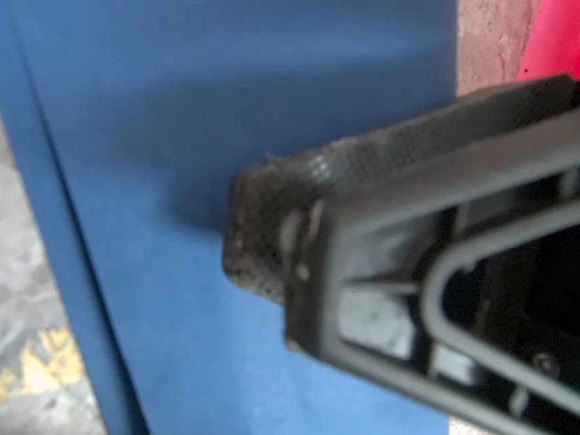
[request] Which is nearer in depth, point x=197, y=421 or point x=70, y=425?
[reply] Point x=70, y=425
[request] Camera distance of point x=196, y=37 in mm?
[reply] 69mm
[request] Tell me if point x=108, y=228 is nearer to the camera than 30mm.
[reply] No
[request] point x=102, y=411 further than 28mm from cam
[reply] Yes
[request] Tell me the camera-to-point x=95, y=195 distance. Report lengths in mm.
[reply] 60mm
